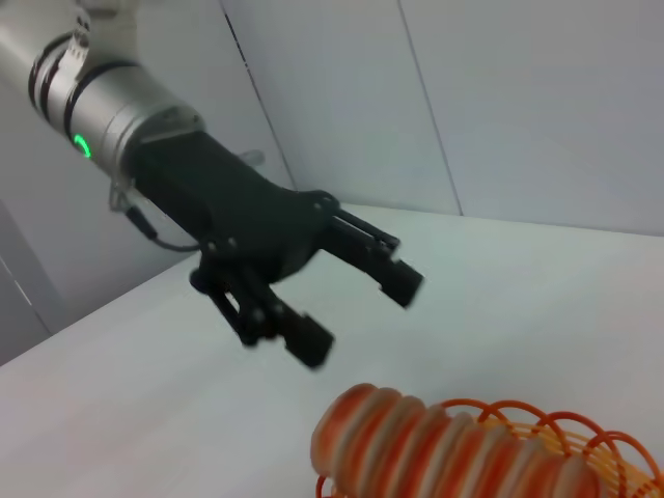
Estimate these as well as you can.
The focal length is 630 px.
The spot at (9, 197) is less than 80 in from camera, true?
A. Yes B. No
A. Yes
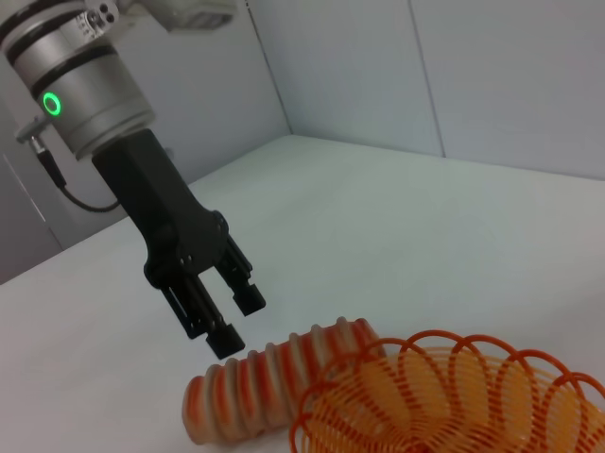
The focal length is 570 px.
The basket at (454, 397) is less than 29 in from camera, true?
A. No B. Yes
B. Yes
